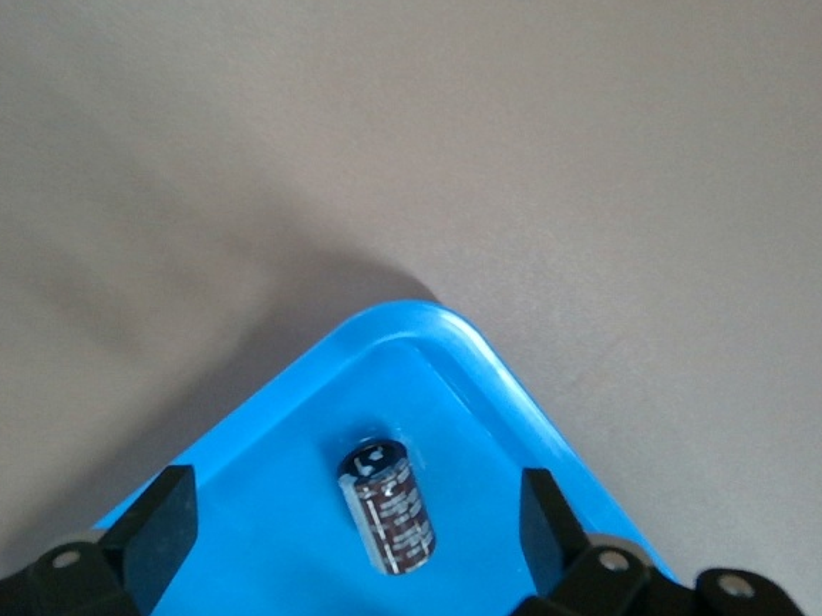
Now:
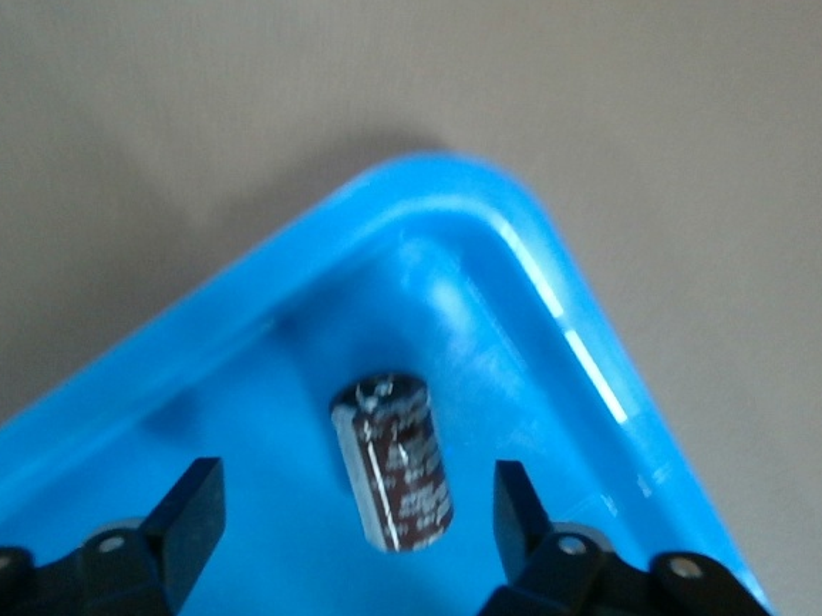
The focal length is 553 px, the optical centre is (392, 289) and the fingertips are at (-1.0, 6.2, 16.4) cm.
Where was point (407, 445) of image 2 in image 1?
[395, 498]
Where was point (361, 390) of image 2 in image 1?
[359, 459]
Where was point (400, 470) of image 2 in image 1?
[391, 517]
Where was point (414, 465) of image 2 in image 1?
[401, 512]
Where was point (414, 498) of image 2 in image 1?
[403, 536]
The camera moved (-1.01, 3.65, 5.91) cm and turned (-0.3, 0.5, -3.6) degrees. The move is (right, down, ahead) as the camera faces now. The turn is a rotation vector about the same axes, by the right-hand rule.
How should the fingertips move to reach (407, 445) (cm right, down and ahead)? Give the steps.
Same point in image 1: (395, 498)
Lens distortion: small
Corrected for the turn = (395, 498) rotated by (0.3, -0.5, 3.6) degrees = (377, 494)
Parallax in y = 494 - 445 = 49 px
Pixels from centre = 494 - 289 = 205 px
Depth = (focal length * move down - pixels from centre * move ahead) / parallax = (553 * 3.65 - 205 * 5.91) / 49 = (2018.45 - 1211.55) / 49 = 806.9 / 49 = 16.5 cm
Right of the camera = (x - centre x) * depth / focal length = (407 - 392) * 16.5 / 553 = 0.4 cm
Down from the camera = (y - centre y) * depth / focal length = (445 - 289) * 16.5 / 553 = 4.7 cm
From the fingertips = (right, down, depth) - fingertips = (0.4, 4.7, 16.5) - (-1.0, 6.2, 16.4) = (1.4, -1.5, 0.1) cm
If I closed now, would that point be between the fingertips? maybe
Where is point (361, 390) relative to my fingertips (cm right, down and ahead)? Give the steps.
Same point in image 1: (359, 459)
Lens distortion: small
Corrected for the turn = (359, 459) rotated by (0.3, -0.5, 3.6) degrees = (344, 453)
Parallax in y = 453 - 390 = 63 px
Pixels from centre = 453 - 289 = 164 px
Depth = (focal length * move down - pixels from centre * move ahead) / parallax = (553 * 3.65 - 164 * 5.91) / 63 = (2018.45 - 969.24) / 63 = 1049.21 / 63 = 16.7 cm
Right of the camera = (x - centre x) * depth / focal length = (361 - 392) * 16.7 / 553 = -0.9 cm
Down from the camera = (y - centre y) * depth / focal length = (390 - 289) * 16.7 / 553 = 3.1 cm
From the fingertips = (right, down, depth) - fingertips = (-0.9, 3.1, 16.7) - (-1.0, 6.2, 16.4) = (0.1, -3.1, 0.3) cm
If I closed now, would that point be between the fingertips? no
